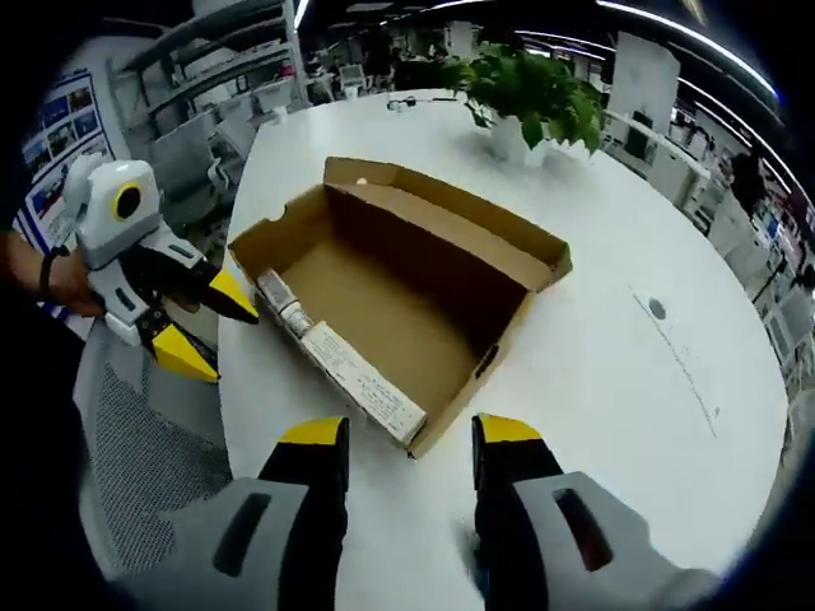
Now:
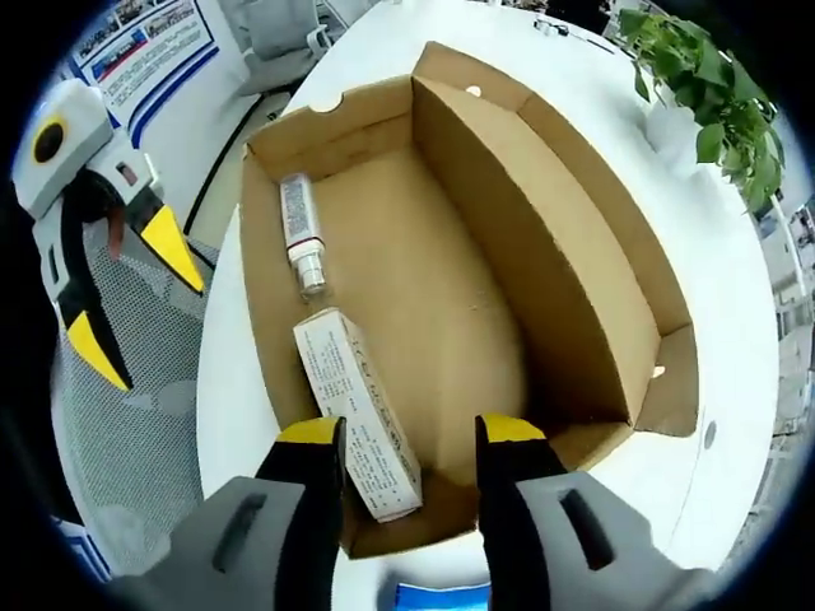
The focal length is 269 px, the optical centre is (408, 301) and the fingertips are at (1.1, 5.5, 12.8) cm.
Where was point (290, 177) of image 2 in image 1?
[264, 272]
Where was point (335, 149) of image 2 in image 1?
[288, 246]
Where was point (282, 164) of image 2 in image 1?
[256, 265]
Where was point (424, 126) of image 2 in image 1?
[341, 215]
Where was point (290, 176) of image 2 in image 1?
[264, 272]
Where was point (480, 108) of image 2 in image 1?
[372, 190]
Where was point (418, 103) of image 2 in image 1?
[332, 201]
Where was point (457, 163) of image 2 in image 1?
[370, 229]
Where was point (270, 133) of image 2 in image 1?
[243, 244]
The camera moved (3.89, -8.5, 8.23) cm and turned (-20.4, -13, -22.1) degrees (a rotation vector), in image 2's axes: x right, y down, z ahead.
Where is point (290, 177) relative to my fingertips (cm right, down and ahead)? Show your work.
In image 1: (264, 272)
Lens distortion: large, but it mostly cancels out here
Corrected for the turn = (264, 272) rotated by (20.4, 13, 22.1) degrees = (361, 130)
Shift in x = 361 - 290 = 71 px
Pixels from centre = 361 - 408 = -47 px
Depth = (focal length * move right - pixels from centre * move ahead) / shift = (269 * 3.89 - (-47) * 8.23) / 71 = (1046.41 - (-386.81)) / 71 = 1433.22 / 71 = 20.2 cm
Right of the camera ~ -10.3 cm
Down from the camera ~ -10.8 cm
From the fingertips = (right, down, depth) - fingertips = (-10.3, -10.8, 20.2) - (1.1, 5.5, 12.8) = (-11.4, -16.3, 7.4) cm
Between the fingers? no
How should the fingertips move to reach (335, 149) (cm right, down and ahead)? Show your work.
In image 1: (288, 246)
Lens distortion: large, but it mostly cancels out here
Corrected for the turn = (288, 246) rotated by (20.4, 13, 22.1) degrees = (392, 107)
Shift in x = 392 - 335 = 57 px
Pixels from centre = 392 - 408 = -16 px
Depth = (focal length * move right - pixels from centre * move ahead) / shift = (269 * 3.89 - (-16) * 8.23) / 57 = (1046.41 - (-131.68)) / 57 = 1178.09 / 57 = 20.7 cm
Right of the camera ~ -6.5 cm
Down from the camera ~ -13.6 cm
From the fingertips = (right, down, depth) - fingertips = (-6.5, -13.6, 20.7) - (1.1, 5.5, 12.8) = (-7.6, -19.1, 7.9) cm
Between the fingers? no
